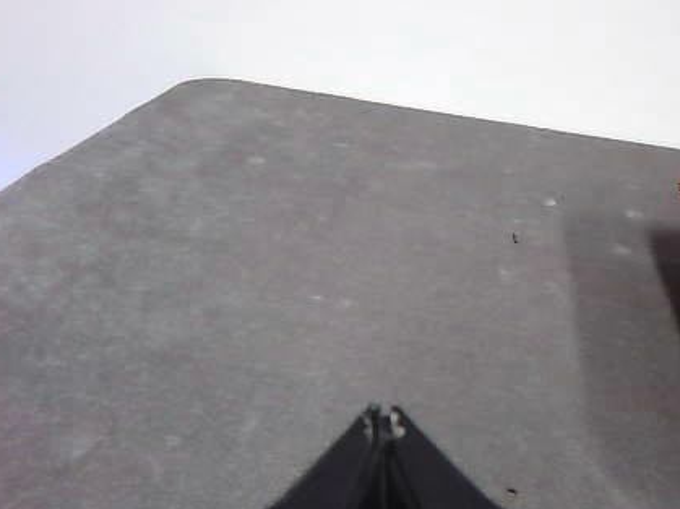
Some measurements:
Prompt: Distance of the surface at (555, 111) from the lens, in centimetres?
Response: about 72.2 cm

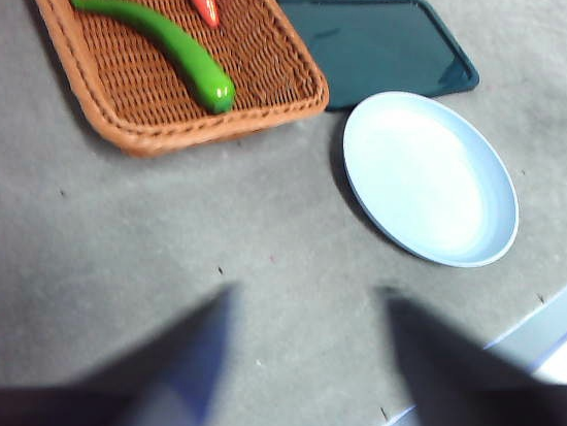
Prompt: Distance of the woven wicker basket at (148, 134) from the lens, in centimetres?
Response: about 31.1 cm

